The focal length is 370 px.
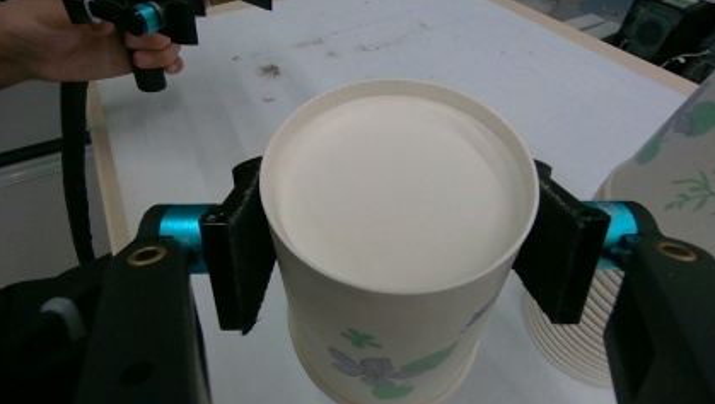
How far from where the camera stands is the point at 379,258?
0.073 m

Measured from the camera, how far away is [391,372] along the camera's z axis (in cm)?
8.8

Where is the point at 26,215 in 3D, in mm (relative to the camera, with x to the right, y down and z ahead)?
(-999, 41, 1113)

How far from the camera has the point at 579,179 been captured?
0.292m

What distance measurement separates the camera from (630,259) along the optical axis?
0.069 meters

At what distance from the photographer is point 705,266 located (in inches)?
2.49

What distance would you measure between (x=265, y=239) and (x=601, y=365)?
0.183 meters

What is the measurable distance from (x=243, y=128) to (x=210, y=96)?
0.068m

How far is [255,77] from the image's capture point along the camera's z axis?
39.4 centimetres

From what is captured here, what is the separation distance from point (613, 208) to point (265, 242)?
7.9 cm

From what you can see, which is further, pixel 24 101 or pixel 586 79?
pixel 24 101

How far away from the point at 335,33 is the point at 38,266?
3.497ft

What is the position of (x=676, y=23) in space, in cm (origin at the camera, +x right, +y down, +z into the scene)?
(102.2, -57.4, 117.9)

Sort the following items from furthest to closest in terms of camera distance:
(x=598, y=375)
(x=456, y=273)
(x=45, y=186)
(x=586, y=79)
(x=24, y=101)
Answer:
(x=24, y=101), (x=45, y=186), (x=586, y=79), (x=598, y=375), (x=456, y=273)

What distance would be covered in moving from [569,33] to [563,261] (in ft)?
1.601

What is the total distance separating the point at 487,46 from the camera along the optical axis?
0.433m

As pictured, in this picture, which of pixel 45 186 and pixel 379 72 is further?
pixel 45 186

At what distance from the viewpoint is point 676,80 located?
1.253ft

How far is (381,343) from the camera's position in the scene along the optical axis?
0.257 ft

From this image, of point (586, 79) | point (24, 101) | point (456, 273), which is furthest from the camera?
point (24, 101)

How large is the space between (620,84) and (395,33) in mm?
253

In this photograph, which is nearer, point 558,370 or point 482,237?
point 482,237

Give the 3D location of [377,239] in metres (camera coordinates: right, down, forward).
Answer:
(0.004, 0.008, 0.075)
